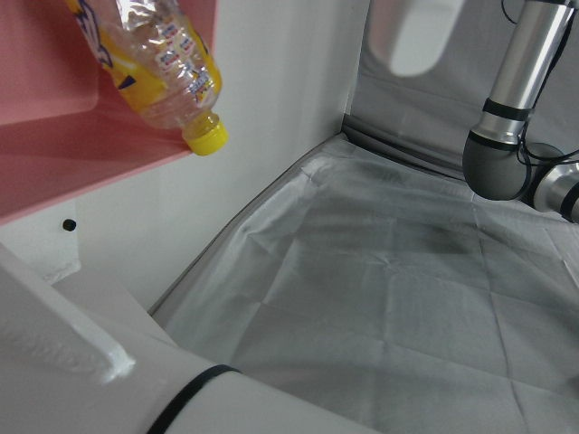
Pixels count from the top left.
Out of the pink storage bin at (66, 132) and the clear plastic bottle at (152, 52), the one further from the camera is the pink storage bin.
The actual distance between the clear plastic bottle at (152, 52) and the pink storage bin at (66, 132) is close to 10.3 cm.
